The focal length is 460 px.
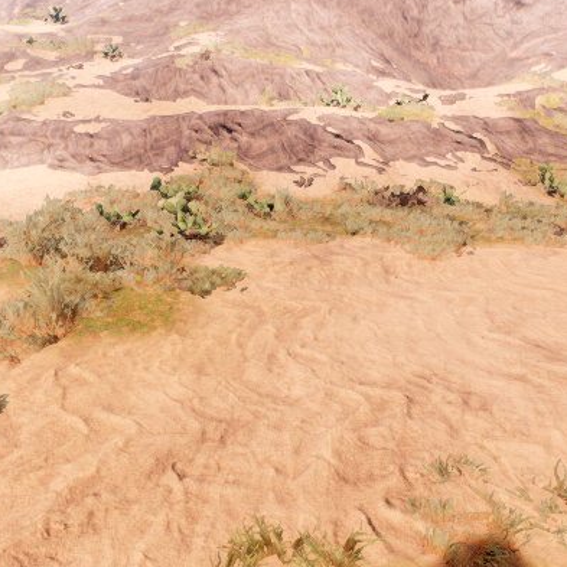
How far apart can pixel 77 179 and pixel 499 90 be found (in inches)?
453

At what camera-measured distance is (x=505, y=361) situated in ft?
9.56

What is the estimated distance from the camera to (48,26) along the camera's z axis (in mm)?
19804

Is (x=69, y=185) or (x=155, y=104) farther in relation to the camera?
(x=155, y=104)

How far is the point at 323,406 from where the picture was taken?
2396mm

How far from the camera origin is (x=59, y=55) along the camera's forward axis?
1559cm

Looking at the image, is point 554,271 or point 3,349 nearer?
point 3,349

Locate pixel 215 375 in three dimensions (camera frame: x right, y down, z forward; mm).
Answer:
(-400, 555, 2695)

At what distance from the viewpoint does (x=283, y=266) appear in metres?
4.82

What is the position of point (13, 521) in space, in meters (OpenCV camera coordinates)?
(-1.01, 0.90, 1.67)

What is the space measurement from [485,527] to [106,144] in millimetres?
10898

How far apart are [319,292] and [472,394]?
1.84 metres

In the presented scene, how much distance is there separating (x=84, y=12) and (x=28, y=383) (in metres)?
23.1

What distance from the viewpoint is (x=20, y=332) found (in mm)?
3115

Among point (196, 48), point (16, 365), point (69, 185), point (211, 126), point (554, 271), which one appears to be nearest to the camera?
point (16, 365)

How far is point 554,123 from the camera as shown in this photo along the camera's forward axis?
11963 millimetres

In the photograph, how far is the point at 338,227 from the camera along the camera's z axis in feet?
22.5

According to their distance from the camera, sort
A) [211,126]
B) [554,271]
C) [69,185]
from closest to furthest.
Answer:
1. [554,271]
2. [69,185]
3. [211,126]

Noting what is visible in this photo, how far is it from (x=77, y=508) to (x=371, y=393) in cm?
154

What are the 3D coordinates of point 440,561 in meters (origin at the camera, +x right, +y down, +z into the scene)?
(0.54, 0.96, 1.51)

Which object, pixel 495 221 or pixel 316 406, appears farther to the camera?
pixel 495 221

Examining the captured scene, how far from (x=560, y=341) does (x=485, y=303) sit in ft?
2.39

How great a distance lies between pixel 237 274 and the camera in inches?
171
